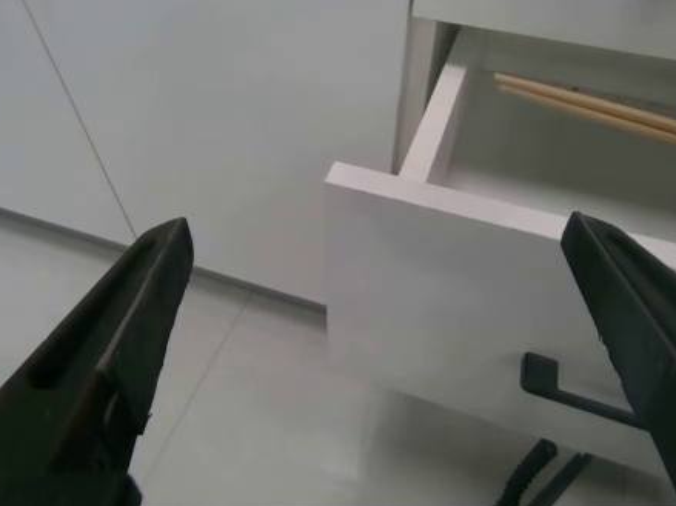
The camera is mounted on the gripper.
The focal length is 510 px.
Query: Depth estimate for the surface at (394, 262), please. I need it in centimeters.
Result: ~28.5 centimeters
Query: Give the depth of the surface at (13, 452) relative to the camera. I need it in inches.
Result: ~2.7 inches
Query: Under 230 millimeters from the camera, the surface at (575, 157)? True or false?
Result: false
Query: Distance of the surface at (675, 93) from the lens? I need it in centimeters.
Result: ~56.5 centimeters
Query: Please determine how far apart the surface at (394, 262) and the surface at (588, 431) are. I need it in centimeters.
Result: ~19.4 centimeters
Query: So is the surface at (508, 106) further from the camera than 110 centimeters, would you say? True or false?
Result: false
